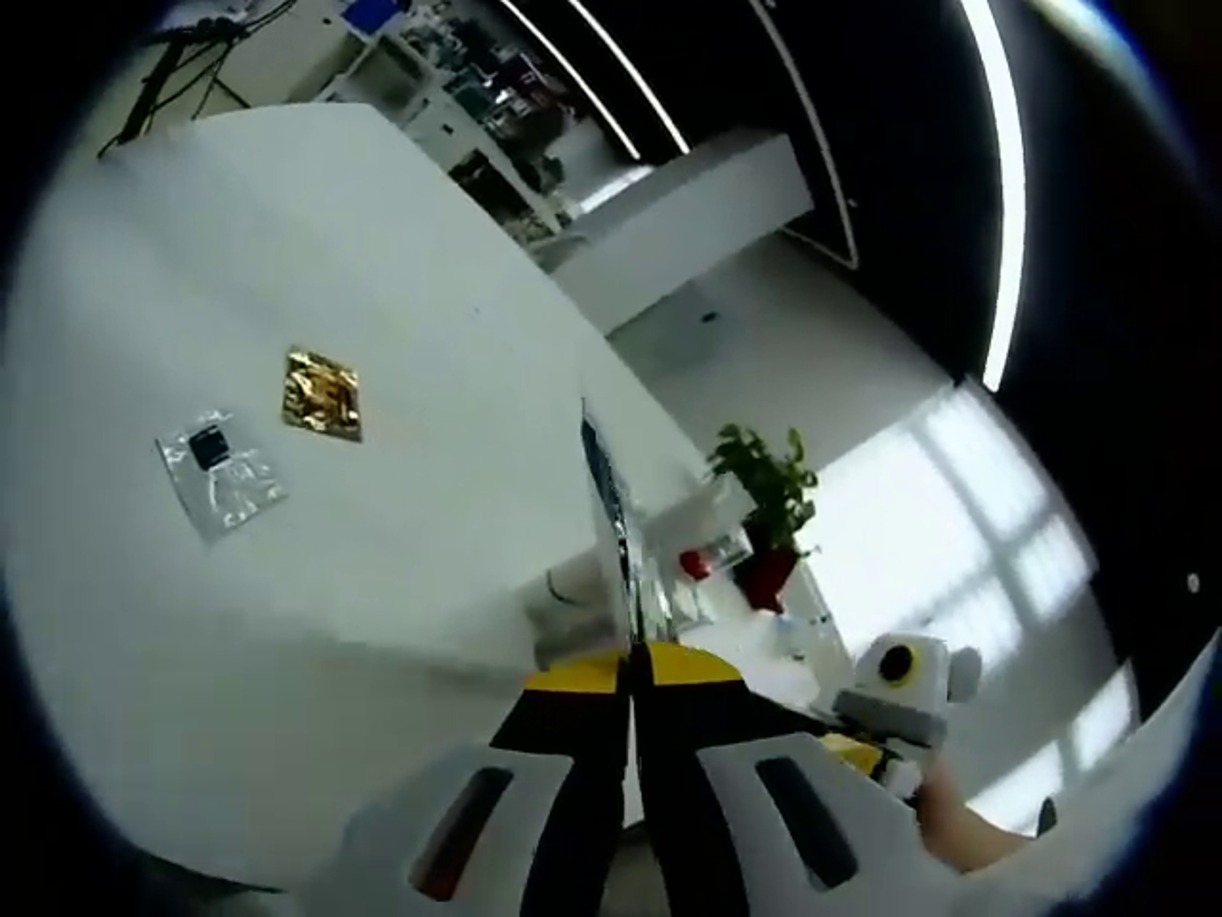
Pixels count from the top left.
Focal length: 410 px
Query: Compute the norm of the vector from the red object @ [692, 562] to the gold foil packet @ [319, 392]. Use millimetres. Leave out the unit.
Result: 299
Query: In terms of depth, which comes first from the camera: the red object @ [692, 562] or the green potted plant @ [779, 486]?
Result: red object
